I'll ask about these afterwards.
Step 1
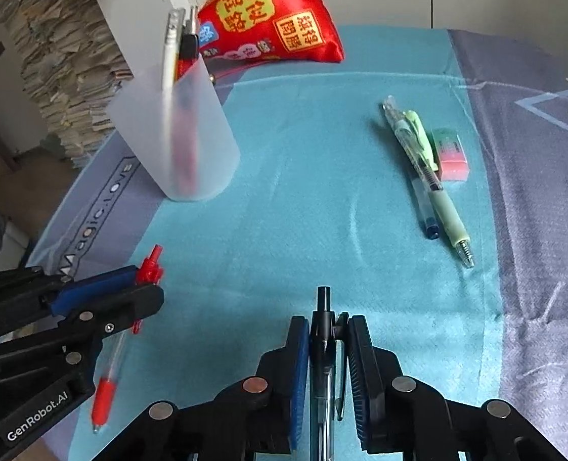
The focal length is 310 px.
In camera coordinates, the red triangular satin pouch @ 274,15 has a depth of 28.3 centimetres.
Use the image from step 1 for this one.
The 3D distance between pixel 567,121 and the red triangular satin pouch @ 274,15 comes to 31.9 centimetres.
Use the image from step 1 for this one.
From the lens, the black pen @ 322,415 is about 10.6 centimetres away.
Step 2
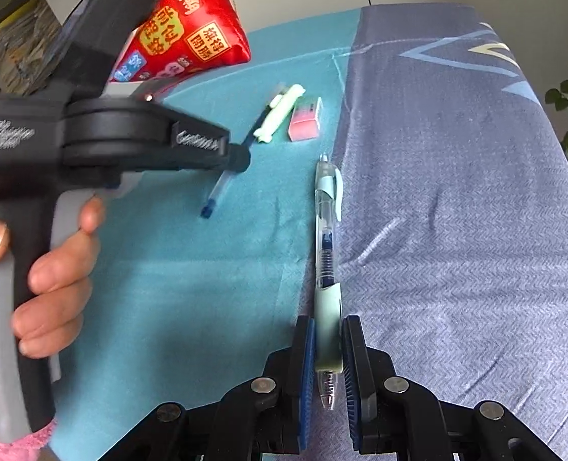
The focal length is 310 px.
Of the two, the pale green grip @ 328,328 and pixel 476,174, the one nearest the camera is the pale green grip @ 328,328.
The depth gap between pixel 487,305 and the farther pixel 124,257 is 11.2 centimetres.
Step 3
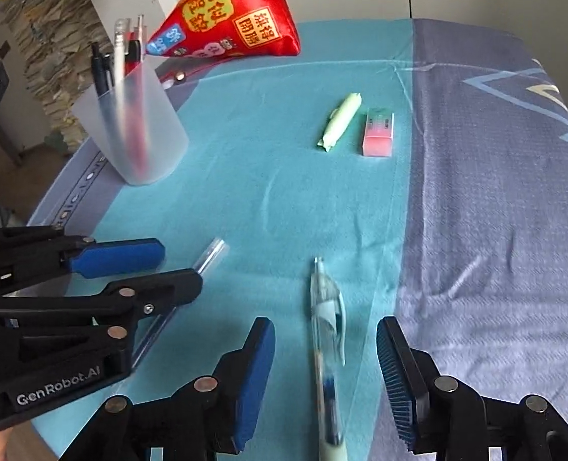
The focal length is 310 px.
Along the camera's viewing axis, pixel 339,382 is 12.6 centimetres out.
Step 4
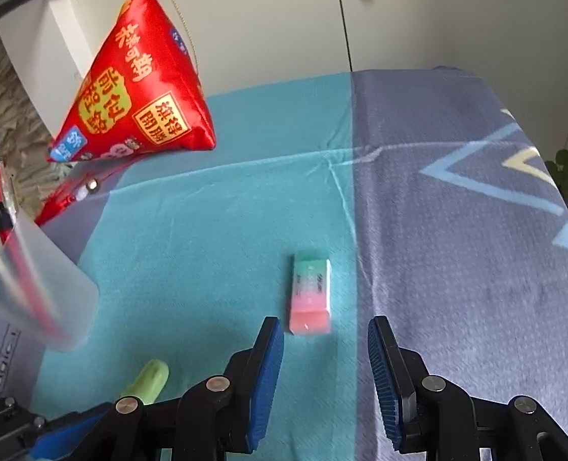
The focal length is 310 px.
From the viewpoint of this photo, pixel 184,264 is 20.8 centimetres away.
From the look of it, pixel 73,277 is 18.8 centimetres from the camera.
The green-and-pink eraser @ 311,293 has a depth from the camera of 15.6 centimetres.
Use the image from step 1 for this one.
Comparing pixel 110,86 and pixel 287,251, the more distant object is pixel 110,86.
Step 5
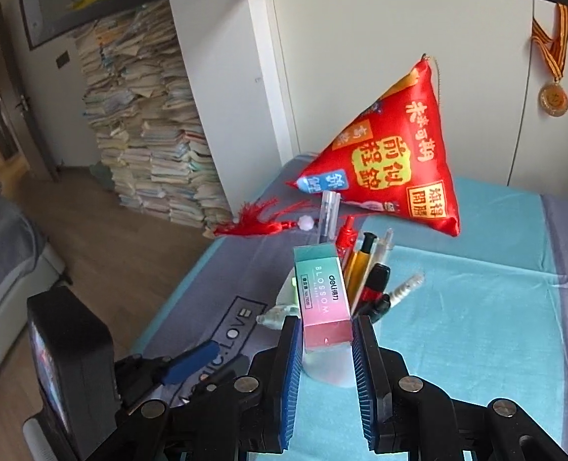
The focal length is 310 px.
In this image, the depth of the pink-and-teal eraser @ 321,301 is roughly 12.1 centimetres.
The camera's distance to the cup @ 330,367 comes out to 21.9 centimetres.
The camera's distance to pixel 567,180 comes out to 46.0 centimetres.
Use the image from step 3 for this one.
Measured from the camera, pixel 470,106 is 20.8 centimetres away.
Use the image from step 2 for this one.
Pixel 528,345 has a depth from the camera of 8.9 centimetres.
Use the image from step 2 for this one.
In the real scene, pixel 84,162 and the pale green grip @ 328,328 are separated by 10.8 centimetres, point to point.
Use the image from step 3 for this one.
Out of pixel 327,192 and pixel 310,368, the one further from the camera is pixel 327,192.
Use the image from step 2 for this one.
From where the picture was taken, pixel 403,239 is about 14.0 centimetres away.
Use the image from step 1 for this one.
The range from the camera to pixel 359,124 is 24.3 centimetres.
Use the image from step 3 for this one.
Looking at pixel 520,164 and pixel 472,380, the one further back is pixel 520,164.
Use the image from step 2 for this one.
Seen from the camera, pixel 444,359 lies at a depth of 10.3 centimetres.
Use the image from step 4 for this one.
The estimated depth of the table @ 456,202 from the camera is 17.7 centimetres.
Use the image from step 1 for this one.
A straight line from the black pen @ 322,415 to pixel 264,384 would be 4.5 centimetres long.
